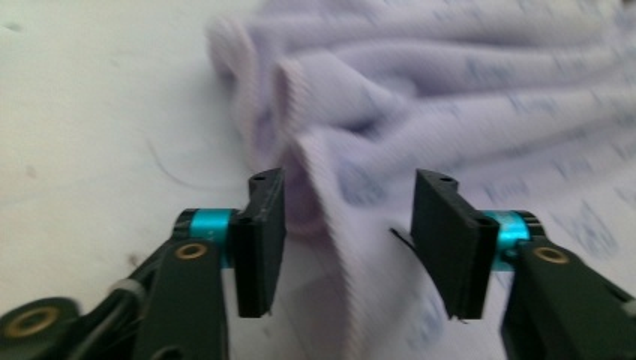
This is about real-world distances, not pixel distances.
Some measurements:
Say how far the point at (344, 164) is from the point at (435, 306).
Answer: roughly 52 mm
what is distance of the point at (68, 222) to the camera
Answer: roughly 116 mm
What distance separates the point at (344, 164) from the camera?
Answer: roughly 100 mm
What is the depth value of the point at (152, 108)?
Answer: roughly 154 mm
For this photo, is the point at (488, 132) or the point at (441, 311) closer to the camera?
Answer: the point at (441, 311)
